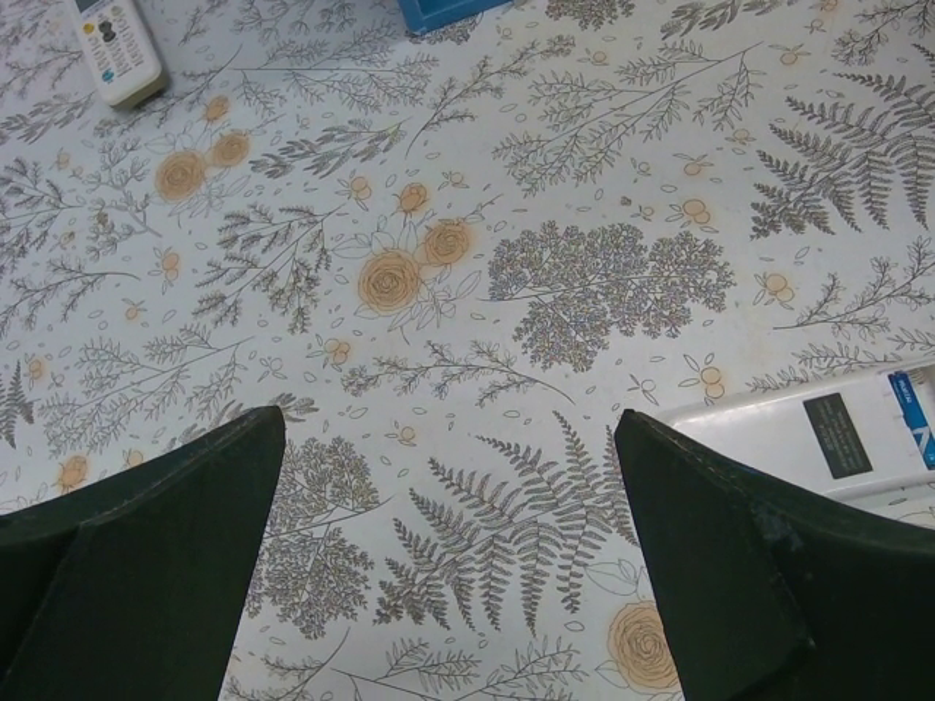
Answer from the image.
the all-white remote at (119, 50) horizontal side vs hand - left
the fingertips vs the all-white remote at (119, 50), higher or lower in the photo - lower
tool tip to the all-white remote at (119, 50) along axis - 35 centimeters
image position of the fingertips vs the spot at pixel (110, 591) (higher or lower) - higher
